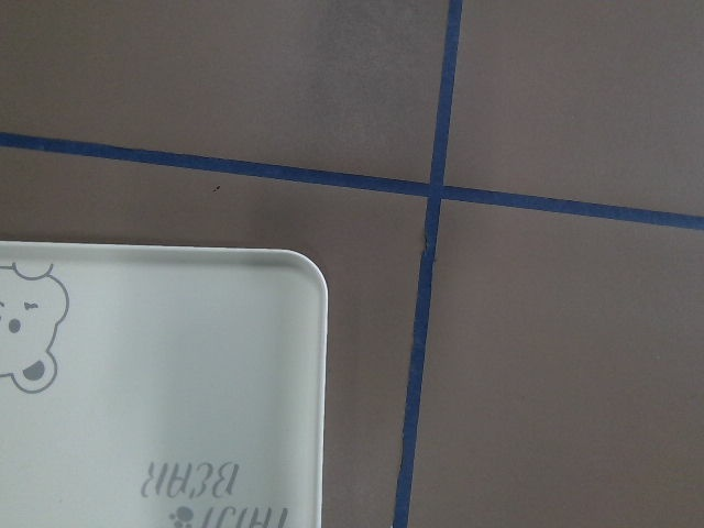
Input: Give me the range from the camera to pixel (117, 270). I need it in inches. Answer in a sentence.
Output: Pixel (117, 270) appears at a camera distance of 14.2in.
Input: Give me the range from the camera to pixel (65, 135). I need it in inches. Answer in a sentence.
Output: Pixel (65, 135) appears at a camera distance of 14.5in.
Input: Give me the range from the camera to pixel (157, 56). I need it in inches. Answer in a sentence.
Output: Pixel (157, 56) appears at a camera distance of 14.7in.
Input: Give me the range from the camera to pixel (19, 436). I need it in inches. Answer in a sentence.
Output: Pixel (19, 436) appears at a camera distance of 13.7in.
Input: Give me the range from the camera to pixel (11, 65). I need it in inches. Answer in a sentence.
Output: Pixel (11, 65) appears at a camera distance of 14.6in.
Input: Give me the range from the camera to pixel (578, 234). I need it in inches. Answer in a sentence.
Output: Pixel (578, 234) appears at a camera distance of 14.8in.
